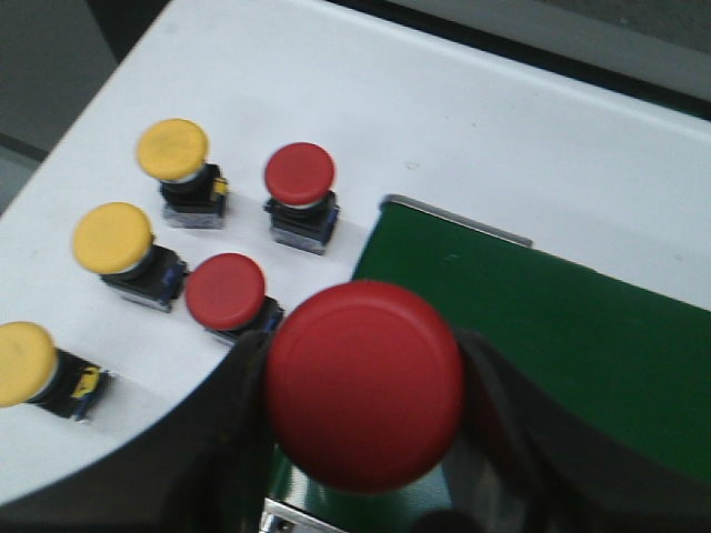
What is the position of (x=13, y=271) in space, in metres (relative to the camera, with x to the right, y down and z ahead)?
(-0.211, 0.018, 0.339)

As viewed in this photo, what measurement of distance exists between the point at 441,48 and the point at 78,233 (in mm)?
288

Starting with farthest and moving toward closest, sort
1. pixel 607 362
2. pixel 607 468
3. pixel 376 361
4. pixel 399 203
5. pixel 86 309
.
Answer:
1. pixel 86 309
2. pixel 399 203
3. pixel 607 362
4. pixel 376 361
5. pixel 607 468

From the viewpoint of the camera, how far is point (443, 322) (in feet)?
0.36

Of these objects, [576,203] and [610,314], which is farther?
[576,203]

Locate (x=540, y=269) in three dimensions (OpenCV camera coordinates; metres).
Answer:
(0.091, 0.014, 0.269)

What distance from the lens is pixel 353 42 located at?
41.9 cm

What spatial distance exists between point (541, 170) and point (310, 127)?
163mm

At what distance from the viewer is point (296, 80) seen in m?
0.40

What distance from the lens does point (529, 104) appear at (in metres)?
0.40

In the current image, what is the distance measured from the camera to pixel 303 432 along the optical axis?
0.10 meters

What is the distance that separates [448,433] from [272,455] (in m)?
0.04

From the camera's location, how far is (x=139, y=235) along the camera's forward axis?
0.27 m

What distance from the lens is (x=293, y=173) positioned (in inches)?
11.17

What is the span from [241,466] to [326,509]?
15.8 cm

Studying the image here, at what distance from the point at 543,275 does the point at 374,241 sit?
0.09 metres

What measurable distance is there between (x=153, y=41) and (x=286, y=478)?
0.34m

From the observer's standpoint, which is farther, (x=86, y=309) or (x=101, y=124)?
(x=101, y=124)

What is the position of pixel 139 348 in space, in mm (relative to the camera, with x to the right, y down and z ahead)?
(-127, 62, 320)

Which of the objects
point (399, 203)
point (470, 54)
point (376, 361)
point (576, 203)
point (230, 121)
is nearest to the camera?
point (376, 361)

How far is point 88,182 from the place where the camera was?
365 mm

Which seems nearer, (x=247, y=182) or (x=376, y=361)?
(x=376, y=361)

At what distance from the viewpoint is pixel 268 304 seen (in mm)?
291
